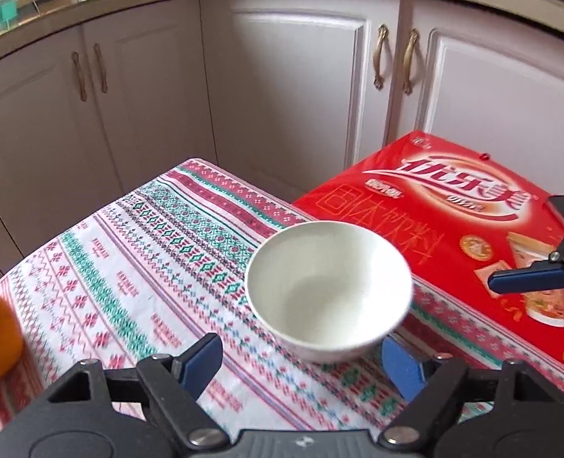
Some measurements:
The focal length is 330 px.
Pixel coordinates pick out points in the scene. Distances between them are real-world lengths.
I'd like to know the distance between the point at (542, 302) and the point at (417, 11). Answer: roughly 549 millimetres
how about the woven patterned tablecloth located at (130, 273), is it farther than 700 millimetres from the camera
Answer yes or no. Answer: no
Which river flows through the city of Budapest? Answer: The Danube
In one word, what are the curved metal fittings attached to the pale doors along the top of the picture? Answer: Handles
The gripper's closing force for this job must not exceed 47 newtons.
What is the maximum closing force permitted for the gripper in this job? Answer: The maximum permitted closing force is 47 newtons.
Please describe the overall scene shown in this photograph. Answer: A white bowl rests on a table covered with a patterned cloth, and a red printed package lies behind it to the right. Part of a rounded orange object is visible at the left edge, and pale cabinets stand in the background. Dark gripper parts with blue pads extend into the lower portion of the view.
